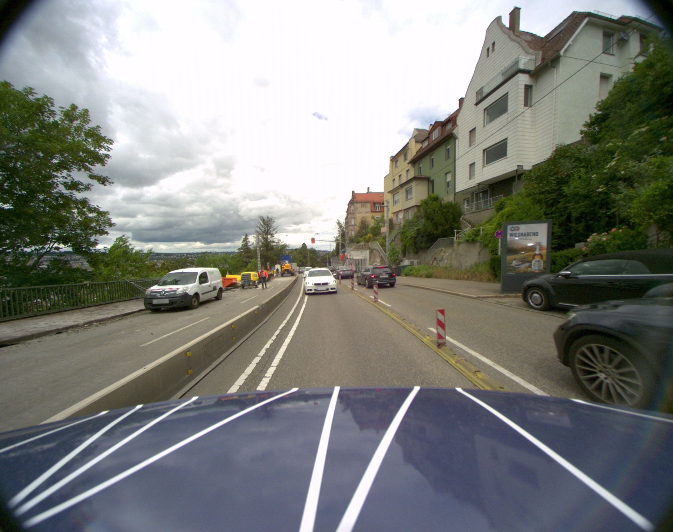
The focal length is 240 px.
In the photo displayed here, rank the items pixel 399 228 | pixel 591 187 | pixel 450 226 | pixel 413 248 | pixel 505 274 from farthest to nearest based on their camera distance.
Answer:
1. pixel 399 228
2. pixel 413 248
3. pixel 450 226
4. pixel 591 187
5. pixel 505 274

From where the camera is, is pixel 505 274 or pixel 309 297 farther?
pixel 309 297

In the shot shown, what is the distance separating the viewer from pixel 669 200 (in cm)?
498

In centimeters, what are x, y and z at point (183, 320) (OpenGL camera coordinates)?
(-553, -186, -849)

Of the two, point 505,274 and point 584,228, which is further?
point 584,228

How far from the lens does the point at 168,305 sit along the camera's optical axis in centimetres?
911

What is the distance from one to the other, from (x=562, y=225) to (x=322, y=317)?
40.4ft

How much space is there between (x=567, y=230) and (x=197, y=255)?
3326 inches

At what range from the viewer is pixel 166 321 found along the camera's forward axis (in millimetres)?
8423

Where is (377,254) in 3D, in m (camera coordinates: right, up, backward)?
(5.53, 2.04, -33.14)

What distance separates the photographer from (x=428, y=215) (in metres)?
21.9

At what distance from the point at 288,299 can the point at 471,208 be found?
1966 cm

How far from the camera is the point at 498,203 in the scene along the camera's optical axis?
63.8ft

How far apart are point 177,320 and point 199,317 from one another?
2.17ft

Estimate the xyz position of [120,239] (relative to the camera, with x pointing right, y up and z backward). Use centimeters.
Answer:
(-1987, 261, -2155)

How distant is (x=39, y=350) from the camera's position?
567cm

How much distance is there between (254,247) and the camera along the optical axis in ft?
236

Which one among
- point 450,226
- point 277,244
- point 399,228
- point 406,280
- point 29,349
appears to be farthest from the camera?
point 277,244

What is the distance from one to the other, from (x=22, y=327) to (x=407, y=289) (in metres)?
15.5

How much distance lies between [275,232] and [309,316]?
63547 millimetres

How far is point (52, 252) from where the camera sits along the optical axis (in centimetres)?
1178

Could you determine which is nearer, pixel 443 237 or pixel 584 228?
pixel 584 228

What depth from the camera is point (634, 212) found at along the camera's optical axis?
524cm
